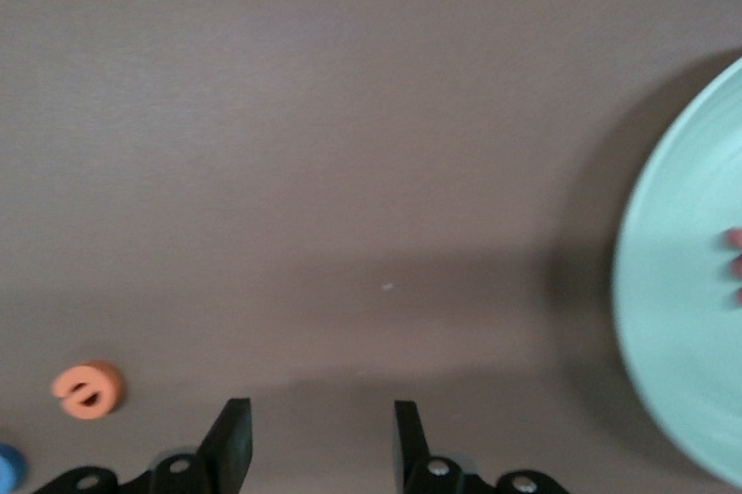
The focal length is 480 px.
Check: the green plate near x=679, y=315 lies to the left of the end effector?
Nope

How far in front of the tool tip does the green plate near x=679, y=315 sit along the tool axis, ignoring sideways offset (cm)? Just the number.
4.4

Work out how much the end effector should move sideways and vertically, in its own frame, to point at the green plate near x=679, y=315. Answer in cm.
right: 15.2; up: 2.7

